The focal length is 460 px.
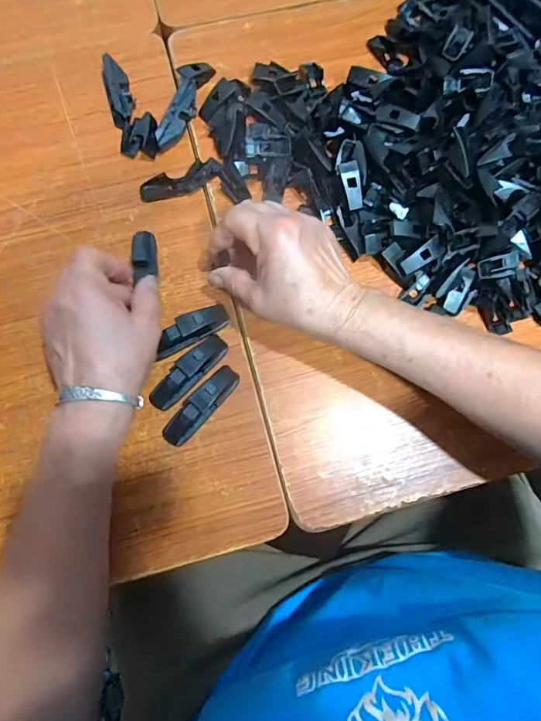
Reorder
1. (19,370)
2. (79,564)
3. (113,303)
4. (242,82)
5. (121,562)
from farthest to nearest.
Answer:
(242,82), (19,370), (121,562), (113,303), (79,564)

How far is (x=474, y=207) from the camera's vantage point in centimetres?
39.1

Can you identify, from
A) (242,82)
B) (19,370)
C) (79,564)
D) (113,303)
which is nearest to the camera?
(79,564)

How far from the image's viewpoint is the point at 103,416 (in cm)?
30.2

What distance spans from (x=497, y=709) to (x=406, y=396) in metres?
0.216

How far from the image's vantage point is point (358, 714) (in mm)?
233

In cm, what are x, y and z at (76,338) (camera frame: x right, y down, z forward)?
(-13.1, -1.5, 31.0)

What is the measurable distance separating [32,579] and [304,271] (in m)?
0.256

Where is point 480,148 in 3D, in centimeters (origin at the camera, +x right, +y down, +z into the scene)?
(17.9, -18.1, 38.6)

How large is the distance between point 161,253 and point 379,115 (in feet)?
0.759

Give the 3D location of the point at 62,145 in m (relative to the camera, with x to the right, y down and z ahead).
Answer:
(-0.201, -0.208, 0.440)

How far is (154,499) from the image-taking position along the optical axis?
0.366 meters

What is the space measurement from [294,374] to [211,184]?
196mm

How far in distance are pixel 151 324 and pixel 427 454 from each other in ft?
0.796

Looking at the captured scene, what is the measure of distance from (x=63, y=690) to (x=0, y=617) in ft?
0.180

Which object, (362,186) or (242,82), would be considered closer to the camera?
(362,186)

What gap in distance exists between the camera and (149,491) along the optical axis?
36.7 centimetres

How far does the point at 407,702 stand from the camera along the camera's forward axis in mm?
233

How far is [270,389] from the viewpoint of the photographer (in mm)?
384

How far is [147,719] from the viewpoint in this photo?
0.383 meters

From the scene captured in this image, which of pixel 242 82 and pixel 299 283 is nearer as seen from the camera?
pixel 299 283

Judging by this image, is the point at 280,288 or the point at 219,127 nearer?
the point at 280,288

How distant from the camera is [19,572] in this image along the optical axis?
275 millimetres
